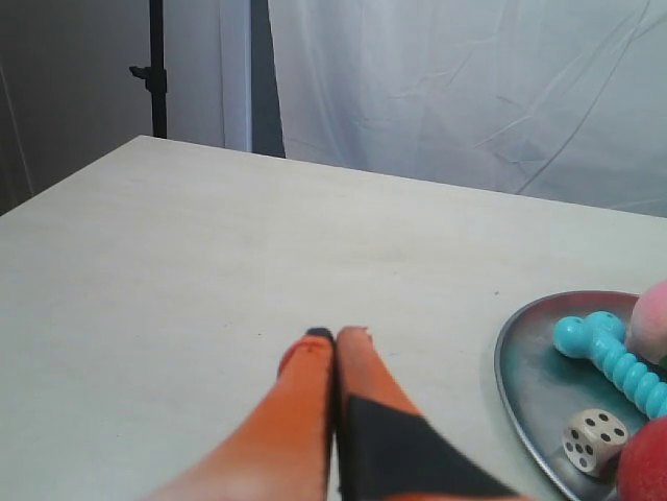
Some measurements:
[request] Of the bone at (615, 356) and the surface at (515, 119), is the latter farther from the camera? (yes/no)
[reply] Yes
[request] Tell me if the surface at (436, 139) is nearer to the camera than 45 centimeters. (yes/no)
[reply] No
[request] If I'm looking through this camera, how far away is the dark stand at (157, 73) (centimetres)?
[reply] 84.2
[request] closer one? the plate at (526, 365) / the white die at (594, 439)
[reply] white die
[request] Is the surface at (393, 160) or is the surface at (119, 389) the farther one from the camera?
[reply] surface at (393, 160)
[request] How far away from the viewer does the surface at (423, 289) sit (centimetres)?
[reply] 47.7
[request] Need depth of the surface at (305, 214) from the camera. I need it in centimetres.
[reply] 58.5
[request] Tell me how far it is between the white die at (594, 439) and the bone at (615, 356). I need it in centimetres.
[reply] 8.5
